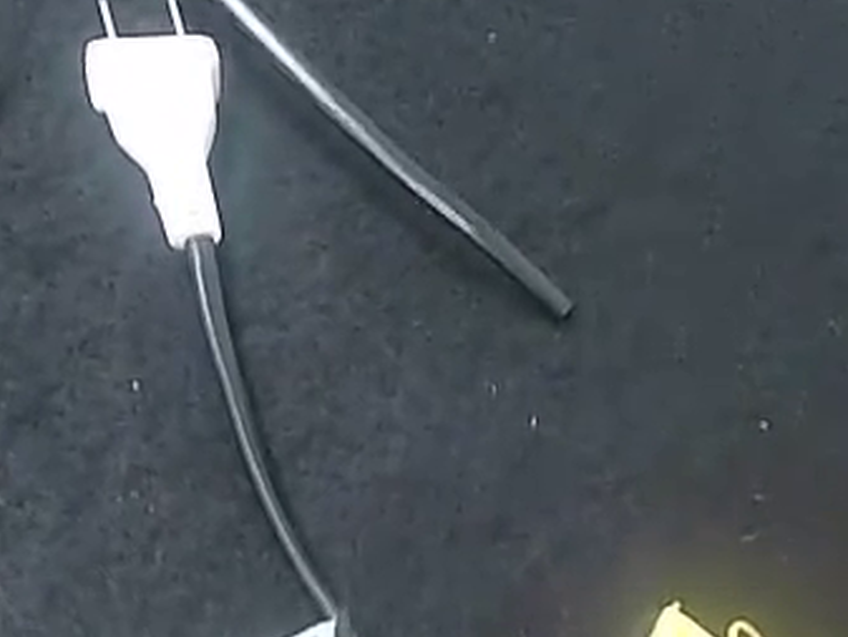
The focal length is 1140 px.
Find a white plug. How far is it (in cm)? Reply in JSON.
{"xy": [152, 84], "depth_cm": 20.6}
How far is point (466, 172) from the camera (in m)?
0.223
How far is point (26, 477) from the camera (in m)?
0.183
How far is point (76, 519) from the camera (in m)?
0.181
